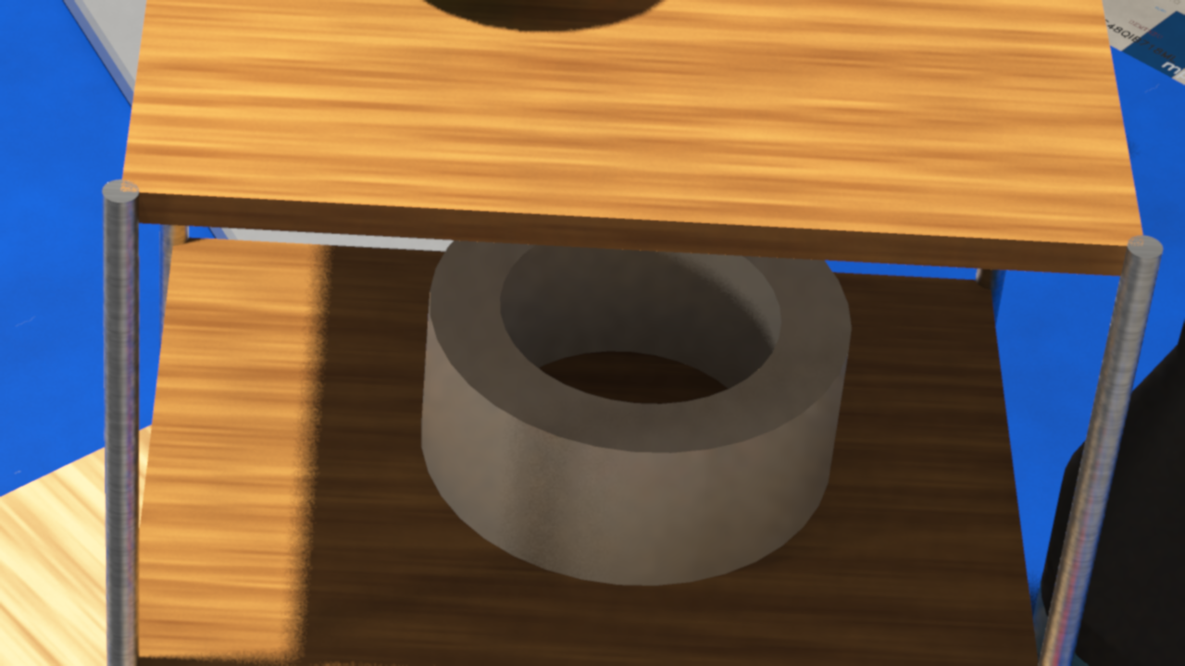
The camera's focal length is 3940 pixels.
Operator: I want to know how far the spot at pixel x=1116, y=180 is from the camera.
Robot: Around 93.9 centimeters.
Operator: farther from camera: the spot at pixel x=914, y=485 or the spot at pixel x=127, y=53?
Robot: The spot at pixel x=127, y=53.
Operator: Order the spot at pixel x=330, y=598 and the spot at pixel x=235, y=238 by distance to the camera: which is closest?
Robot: The spot at pixel x=330, y=598.
